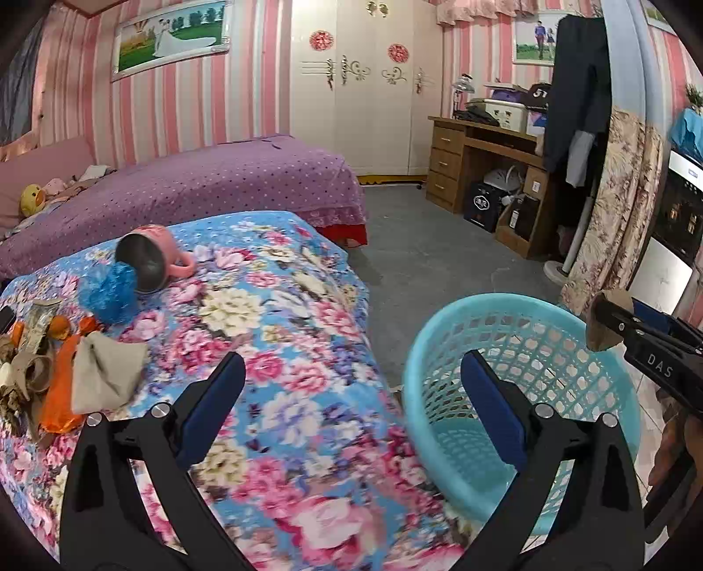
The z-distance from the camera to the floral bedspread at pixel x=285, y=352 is 208 mm.
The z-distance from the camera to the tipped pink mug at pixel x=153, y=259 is 257 mm.
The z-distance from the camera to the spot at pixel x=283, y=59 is 2059 mm.
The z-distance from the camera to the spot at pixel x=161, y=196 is 778 mm.
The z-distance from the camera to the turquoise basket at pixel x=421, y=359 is 195 mm.
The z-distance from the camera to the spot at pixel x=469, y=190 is 1838 mm.
